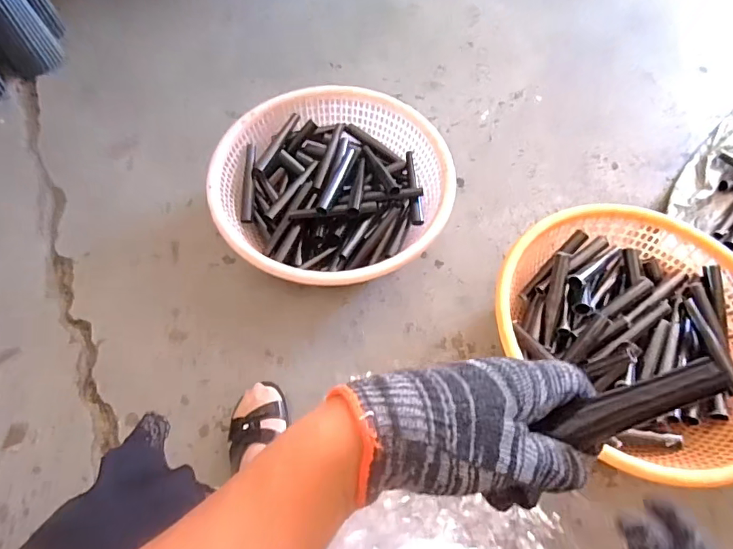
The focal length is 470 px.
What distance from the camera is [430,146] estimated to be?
0.85 metres

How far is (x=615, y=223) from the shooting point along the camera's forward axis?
787 mm

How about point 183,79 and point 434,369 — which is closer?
point 434,369

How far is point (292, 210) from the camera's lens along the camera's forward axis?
0.81m

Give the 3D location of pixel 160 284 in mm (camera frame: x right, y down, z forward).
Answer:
(-361, 17, 821)

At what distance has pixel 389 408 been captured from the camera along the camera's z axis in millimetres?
207

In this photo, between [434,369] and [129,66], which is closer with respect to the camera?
[434,369]

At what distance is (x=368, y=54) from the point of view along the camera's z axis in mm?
1103

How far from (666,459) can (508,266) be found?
337 millimetres

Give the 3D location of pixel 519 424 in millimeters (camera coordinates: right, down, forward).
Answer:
(71, 69, 224)

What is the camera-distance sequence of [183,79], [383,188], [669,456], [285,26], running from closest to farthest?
1. [669,456]
2. [383,188]
3. [183,79]
4. [285,26]

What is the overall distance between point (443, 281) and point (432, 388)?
2.089ft

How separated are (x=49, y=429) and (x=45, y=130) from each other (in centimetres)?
62.2

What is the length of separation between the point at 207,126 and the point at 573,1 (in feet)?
3.45

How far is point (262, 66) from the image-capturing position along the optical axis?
41.96 inches

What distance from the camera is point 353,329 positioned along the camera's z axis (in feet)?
2.62

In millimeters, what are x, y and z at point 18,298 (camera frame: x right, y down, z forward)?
(-589, 40, 788)

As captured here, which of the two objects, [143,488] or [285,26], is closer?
[143,488]

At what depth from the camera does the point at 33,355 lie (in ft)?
2.46

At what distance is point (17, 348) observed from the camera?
75.1cm

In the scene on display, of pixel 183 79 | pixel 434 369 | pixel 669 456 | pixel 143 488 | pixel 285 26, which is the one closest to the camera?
pixel 434 369

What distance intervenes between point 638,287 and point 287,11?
1039 mm

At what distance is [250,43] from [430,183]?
61.0 centimetres
